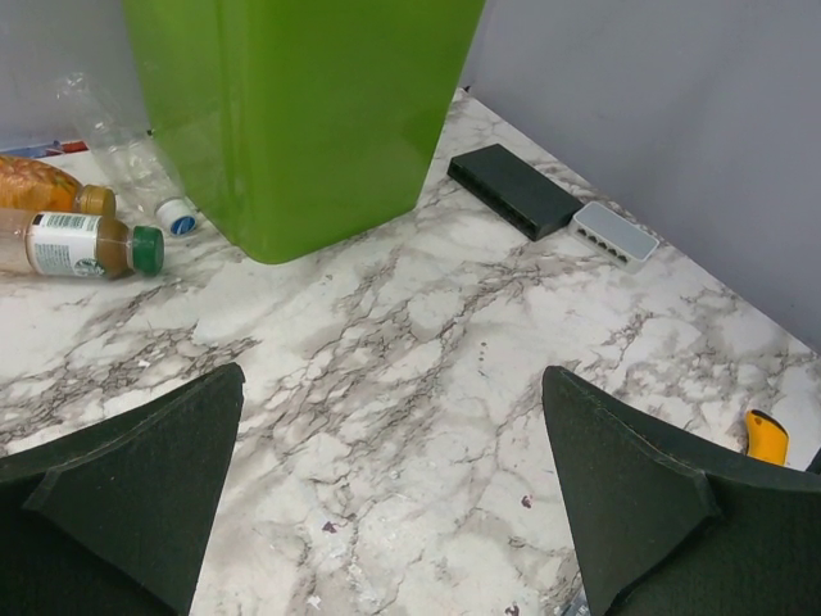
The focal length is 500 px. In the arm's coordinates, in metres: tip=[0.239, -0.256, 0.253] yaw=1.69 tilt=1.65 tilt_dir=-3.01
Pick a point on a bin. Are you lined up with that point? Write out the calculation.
Bin: at (298, 112)
Where the gripper would land if it went straight down: (324, 603)
Gap right in the image ≈ -0.071 m
Gap up in the image ≈ 0.291 m
Image right, in the arm's axes = (cos(yaw), sin(yaw)) = (cos(1.69), sin(1.69)) = (-0.119, 0.993)
Image up, in the arm's axes = (-sin(yaw), cos(yaw)) = (-0.993, -0.119)
Move = gap right * image right + gap up * image up = -0.071 * (-0.119, 0.993) + 0.291 * (-0.993, -0.119) = (-0.281, -0.105) m
Target = tip + move = (0.239, -0.256) + (-0.281, -0.105) = (-0.042, -0.361) m
Length of the move = sqrt((-0.281)^2 + (-0.105)^2) = 0.300 m
Lined up (within 0.02 m)? 0.300 >= 0.02, so no
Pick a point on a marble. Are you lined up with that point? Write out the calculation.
Marble: at (391, 487)
Where the gripper would land if it went straight down: (324, 603)
Gap right in the image ≈ 0.041 m
Gap up in the image ≈ 0.081 m
Image right, in the arm's axes = (cos(yaw), sin(yaw)) = (cos(1.69), sin(1.69)) = (-0.119, 0.993)
Image up, in the arm's axes = (-sin(yaw), cos(yaw)) = (-0.993, -0.119)
Move = gap right * image right + gap up * image up = 0.041 * (-0.119, 0.993) + 0.081 * (-0.993, -0.119) = (-0.085, 0.031) m
Target = tip + move = (0.239, -0.256) + (-0.085, 0.031) = (0.154, -0.225) m
Length of the move = sqrt((-0.085)^2 + 0.031^2) = 0.090 m
Lined up (within 0.02 m)? 0.090 >= 0.02, so no
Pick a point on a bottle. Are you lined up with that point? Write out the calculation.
Bottle: at (41, 243)
Where the gripper would land if it went straight down: (324, 603)
Gap right in the image ≈ -0.258 m
Gap up in the image ≈ 0.228 m
Image right, in the arm's axes = (cos(yaw), sin(yaw)) = (cos(1.69), sin(1.69)) = (-0.119, 0.993)
Image up, in the arm's axes = (-sin(yaw), cos(yaw)) = (-0.993, -0.119)
Move = gap right * image right + gap up * image up = -0.258 * (-0.119, 0.993) + 0.228 * (-0.993, -0.119) = (-0.196, -0.283) m
Target = tip + move = (0.239, -0.256) + (-0.196, -0.283) = (0.043, -0.539) m
Length of the move = sqrt((-0.196)^2 + (-0.283)^2) = 0.344 m
Lined up (within 0.02 m)? 0.344 >= 0.02, so no
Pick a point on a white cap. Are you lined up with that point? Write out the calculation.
White cap: at (175, 214)
Where the gripper would land if it went straight down: (324, 603)
Gap right in the image ≈ -0.184 m
Gap up in the image ≈ 0.312 m
Image right, in the arm's axes = (cos(yaw), sin(yaw)) = (cos(1.69), sin(1.69)) = (-0.119, 0.993)
Image up, in the arm's axes = (-sin(yaw), cos(yaw)) = (-0.993, -0.119)
Move = gap right * image right + gap up * image up = -0.184 * (-0.119, 0.993) + 0.312 * (-0.993, -0.119) = (-0.288, -0.220) m
Target = tip + move = (0.239, -0.256) + (-0.288, -0.220) = (-0.049, -0.476) m
Length of the move = sqrt((-0.288)^2 + (-0.220)^2) = 0.362 m
Lined up (within 0.02 m)? 0.362 >= 0.02, so no
